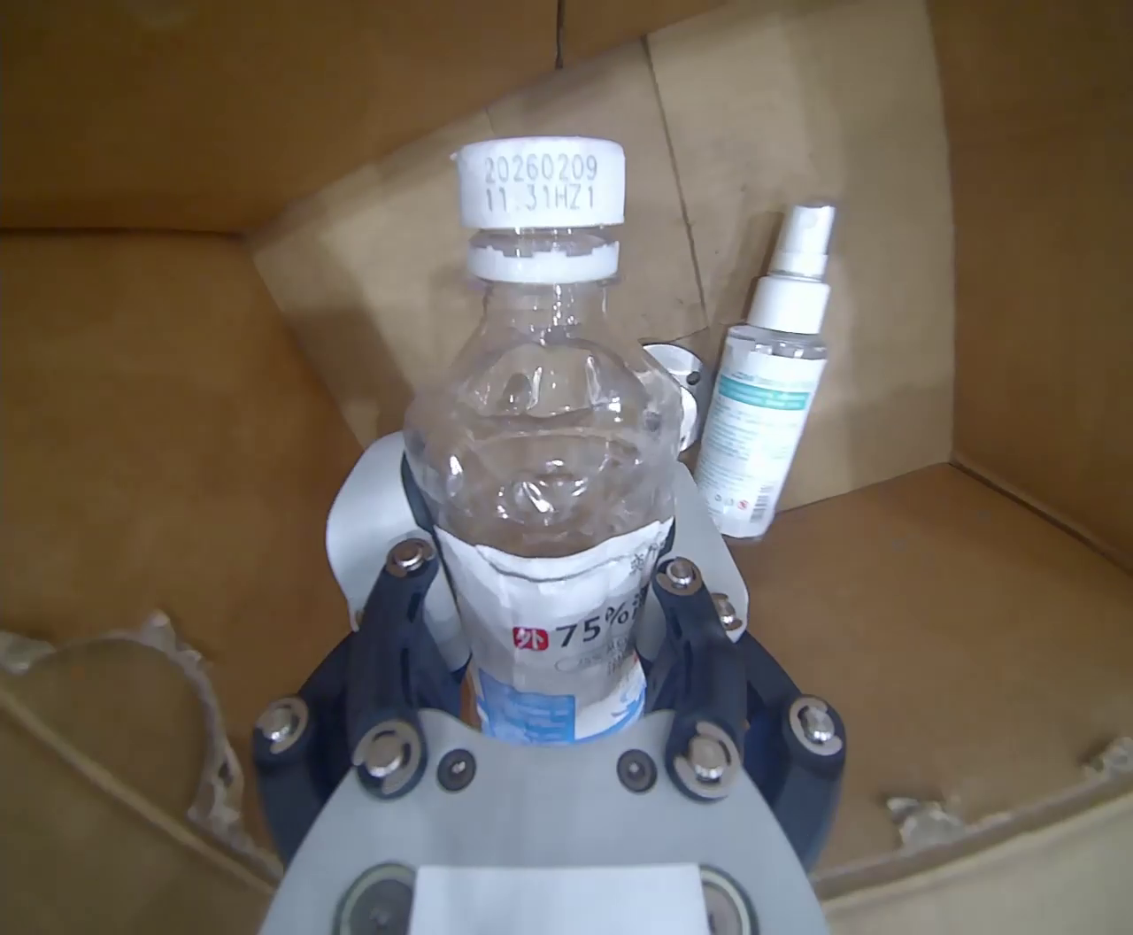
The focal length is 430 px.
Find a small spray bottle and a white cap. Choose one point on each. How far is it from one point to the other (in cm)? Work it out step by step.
Small spray bottle: pixel (773, 361), depth: about 16.2 cm
White cap: pixel (525, 180), depth: about 6.9 cm
Difference in the image plane: about 9.1 cm
Depth difference = 16.2 - 6.9 = 9.3 cm
Total distance = sqrt(difference in the image plane^2 + depth difference^2) = sqrt(9.1^2 + 9.3^2) = 13.0 cm
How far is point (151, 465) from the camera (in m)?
0.11
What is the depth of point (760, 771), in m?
0.07
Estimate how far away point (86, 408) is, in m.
0.10
